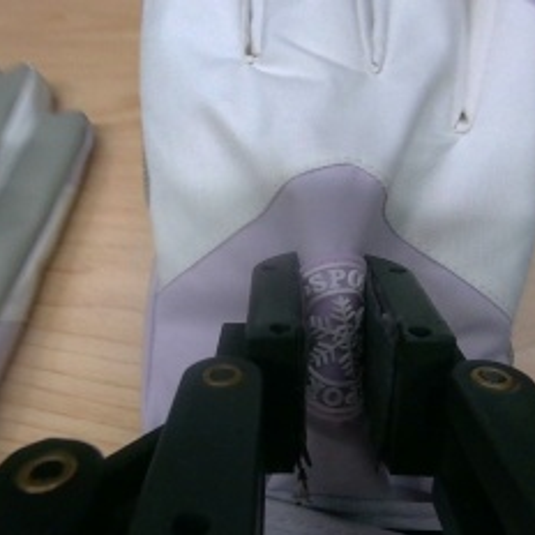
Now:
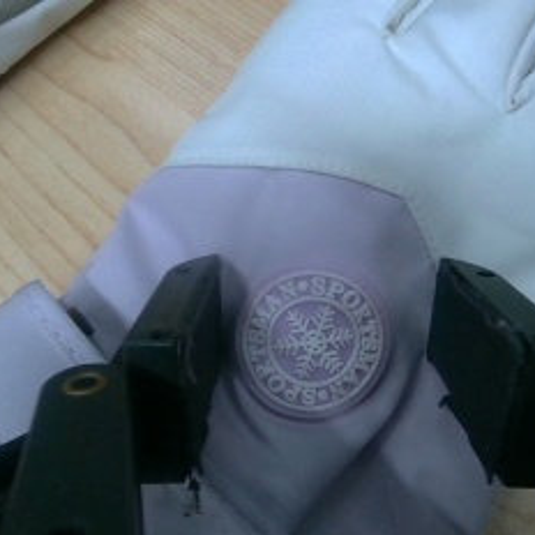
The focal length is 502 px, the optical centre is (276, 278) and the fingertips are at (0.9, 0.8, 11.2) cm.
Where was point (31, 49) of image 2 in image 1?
[35, 293]
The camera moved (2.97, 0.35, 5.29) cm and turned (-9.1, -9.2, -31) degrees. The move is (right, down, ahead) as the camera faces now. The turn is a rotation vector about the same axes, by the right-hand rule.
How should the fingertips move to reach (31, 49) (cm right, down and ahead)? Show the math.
Same point in image 1: (35, 293)
Lens distortion: small
With the camera's turn undone = (35, 293) rotated by (9.1, 9.2, 31) degrees = (166, 116)
Disparity in x = 166 - 31 = 135 px
Pixels from centre = 166 - 276 = -110 px
Depth = (focal length * move right - pixels from centre * move ahead) / disparity = (502 * 2.97 - (-110) * 5.29) / 135 = (1490.94 - (-581.9)) / 135 = 2072.84 / 135 = 15.4 cm
Right of the camera = (x - centre x) * depth / focal length = (31 - 276) * 15.4 / 502 = -7.5 cm
Down from the camera = (y - centre y) * depth / focal length = (49 - 278) * 15.4 / 502 = -7.0 cm
From the fingertips = (right, down, depth) - fingertips = (-7.5, -7.0, 15.4) - (0.9, 0.8, 11.2) = (-8.4, -7.8, 4.2) cm
Is that point where the fingertips would close? no
